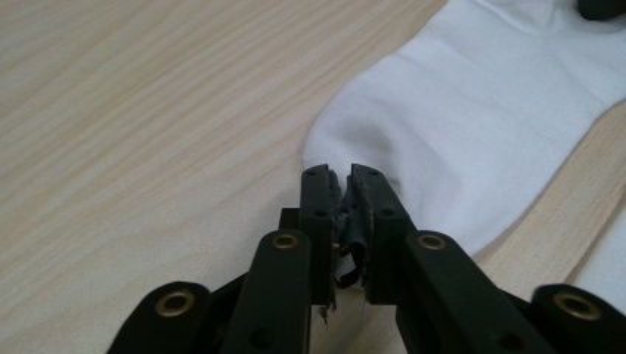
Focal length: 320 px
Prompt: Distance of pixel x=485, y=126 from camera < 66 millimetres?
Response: no

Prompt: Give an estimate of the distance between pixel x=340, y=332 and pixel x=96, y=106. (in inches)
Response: Around 5.3 inches.

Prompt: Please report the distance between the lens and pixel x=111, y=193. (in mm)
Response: It's about 119 millimetres away.

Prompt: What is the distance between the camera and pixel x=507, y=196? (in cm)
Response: Maybe 11.7 centimetres.

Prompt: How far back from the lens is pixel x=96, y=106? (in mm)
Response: Pixel x=96, y=106 sits about 137 millimetres away.

